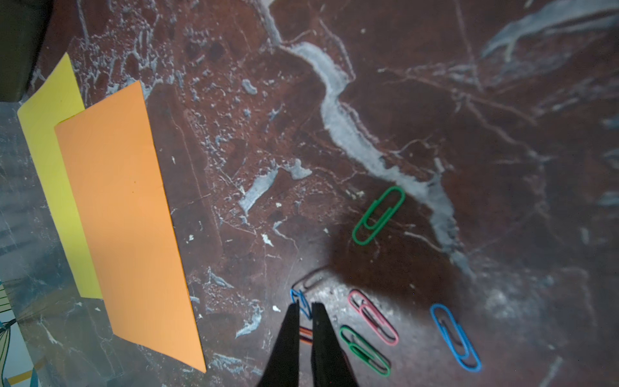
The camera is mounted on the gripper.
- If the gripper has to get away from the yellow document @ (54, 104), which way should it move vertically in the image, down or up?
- Down
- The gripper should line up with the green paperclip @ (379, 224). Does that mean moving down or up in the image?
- Up
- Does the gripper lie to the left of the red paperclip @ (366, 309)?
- Yes
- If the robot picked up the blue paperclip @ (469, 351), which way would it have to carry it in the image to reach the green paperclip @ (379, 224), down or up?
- Up
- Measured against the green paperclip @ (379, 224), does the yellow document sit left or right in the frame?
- Left
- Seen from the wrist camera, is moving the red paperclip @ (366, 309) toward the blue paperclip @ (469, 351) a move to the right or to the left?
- Right
